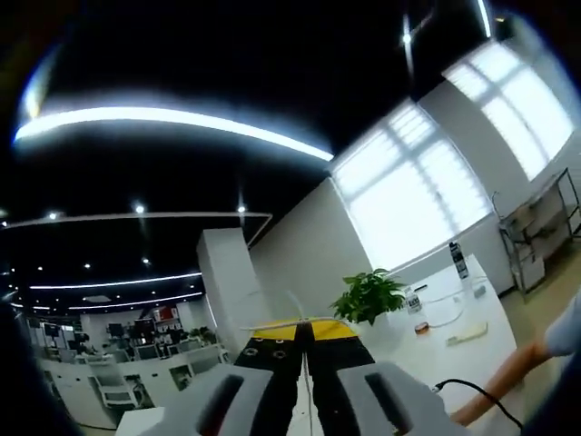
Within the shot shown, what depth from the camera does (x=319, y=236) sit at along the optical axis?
2881 mm

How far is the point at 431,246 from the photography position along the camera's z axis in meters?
1.836

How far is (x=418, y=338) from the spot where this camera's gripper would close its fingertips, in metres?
0.742

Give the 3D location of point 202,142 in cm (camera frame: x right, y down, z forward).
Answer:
(-103.4, -92.8, 170.6)

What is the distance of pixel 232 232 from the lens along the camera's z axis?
3.046 meters

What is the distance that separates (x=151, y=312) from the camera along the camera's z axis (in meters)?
3.616

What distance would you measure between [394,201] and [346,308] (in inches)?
68.41

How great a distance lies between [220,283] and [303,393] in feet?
7.355

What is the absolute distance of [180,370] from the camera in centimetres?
133.8

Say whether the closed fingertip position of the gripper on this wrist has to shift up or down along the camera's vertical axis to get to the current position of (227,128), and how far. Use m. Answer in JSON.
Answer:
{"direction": "up", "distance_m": 0.871}

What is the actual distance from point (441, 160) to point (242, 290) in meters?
3.131

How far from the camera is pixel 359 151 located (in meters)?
2.435

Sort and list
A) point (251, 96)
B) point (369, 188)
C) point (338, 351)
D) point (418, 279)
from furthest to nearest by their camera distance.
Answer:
1. point (369, 188)
2. point (418, 279)
3. point (251, 96)
4. point (338, 351)

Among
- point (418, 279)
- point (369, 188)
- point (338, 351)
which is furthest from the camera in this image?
point (369, 188)

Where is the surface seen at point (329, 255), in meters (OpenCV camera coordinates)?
(0.433, 0.380, 2.725)

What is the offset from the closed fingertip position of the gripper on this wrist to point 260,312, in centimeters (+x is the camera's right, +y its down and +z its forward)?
(-56.3, 115.1, 244.9)

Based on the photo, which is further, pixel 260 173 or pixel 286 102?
pixel 260 173

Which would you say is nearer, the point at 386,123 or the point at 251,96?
the point at 251,96

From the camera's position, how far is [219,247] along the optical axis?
274.5cm

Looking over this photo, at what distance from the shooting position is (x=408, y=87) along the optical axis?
5.556ft

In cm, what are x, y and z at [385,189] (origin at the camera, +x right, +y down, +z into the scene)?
(107.2, -50.0, 220.8)

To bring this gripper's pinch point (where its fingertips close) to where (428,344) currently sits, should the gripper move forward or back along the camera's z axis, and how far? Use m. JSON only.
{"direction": "forward", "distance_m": 0.341}

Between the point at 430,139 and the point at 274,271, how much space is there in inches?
133.76

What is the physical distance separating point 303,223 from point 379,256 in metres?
1.333

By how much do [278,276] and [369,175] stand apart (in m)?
2.416

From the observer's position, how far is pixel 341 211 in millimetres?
2596

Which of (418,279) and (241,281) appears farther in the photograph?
(241,281)
